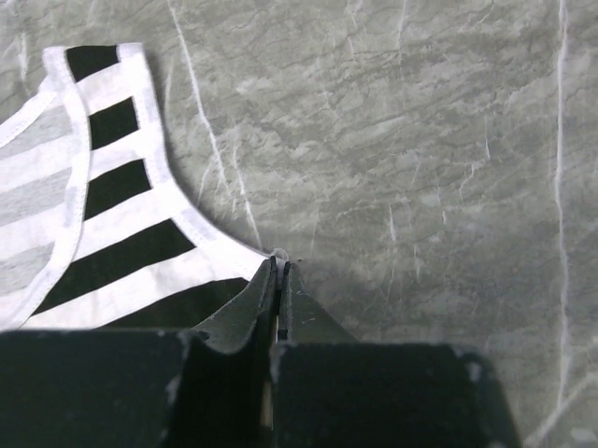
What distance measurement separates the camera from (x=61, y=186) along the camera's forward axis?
0.21m

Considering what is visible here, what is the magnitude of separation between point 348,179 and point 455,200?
51mm

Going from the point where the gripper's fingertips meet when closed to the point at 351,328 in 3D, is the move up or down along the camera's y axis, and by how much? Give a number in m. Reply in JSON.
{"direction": "down", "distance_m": 0.030}

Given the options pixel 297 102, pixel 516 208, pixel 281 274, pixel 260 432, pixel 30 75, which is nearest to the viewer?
pixel 260 432

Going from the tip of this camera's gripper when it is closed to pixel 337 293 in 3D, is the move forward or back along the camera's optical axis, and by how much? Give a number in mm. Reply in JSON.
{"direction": "forward", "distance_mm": 25}

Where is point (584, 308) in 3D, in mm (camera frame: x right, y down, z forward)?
(125, 36, 157)

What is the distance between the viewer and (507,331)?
0.16 metres

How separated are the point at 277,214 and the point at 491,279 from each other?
0.10 metres

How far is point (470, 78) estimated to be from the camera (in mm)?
179

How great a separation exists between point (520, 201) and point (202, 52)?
0.600 ft

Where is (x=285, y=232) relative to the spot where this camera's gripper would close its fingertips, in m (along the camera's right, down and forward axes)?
(0.000, -0.014, 0.034)

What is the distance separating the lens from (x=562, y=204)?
16.5 cm

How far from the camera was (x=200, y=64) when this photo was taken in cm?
20.4

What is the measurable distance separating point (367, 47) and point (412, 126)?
5.0 cm

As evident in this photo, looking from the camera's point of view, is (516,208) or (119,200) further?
(119,200)

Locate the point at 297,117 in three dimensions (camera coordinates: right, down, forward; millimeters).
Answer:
(0, -57, 190)

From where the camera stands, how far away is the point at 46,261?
20.0 cm

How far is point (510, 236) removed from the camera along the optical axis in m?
0.17

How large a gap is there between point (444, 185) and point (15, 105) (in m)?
0.25

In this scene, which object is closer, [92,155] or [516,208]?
[516,208]

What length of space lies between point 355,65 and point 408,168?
6.2 cm

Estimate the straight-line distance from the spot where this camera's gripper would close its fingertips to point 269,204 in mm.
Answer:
47

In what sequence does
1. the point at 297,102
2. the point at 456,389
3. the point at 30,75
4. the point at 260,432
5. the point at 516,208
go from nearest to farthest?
the point at 456,389 < the point at 260,432 < the point at 516,208 < the point at 297,102 < the point at 30,75

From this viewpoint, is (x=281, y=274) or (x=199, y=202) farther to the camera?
(x=199, y=202)

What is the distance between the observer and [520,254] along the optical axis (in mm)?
164

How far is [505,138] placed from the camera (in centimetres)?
17.3

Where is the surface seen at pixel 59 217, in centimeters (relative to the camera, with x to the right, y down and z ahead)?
(-13.3, -0.5, 20.3)
